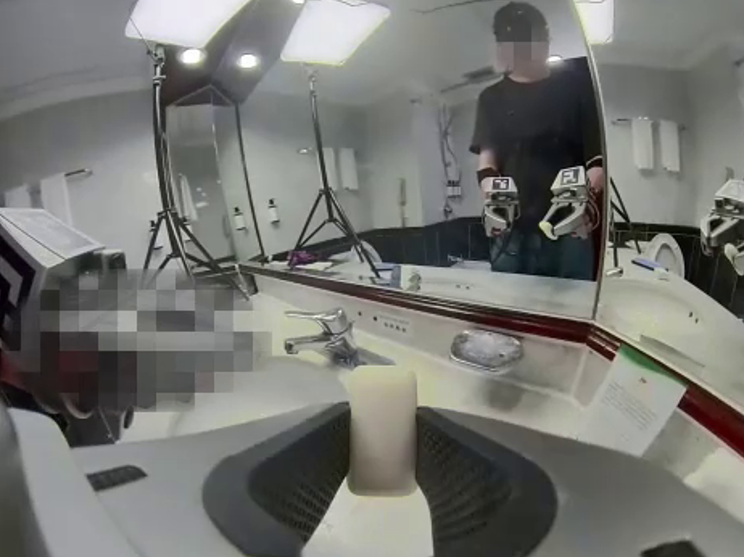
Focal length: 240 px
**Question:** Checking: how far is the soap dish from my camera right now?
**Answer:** Somewhere near 35.1 centimetres.

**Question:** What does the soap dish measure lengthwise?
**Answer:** I'd say 10.7 centimetres.

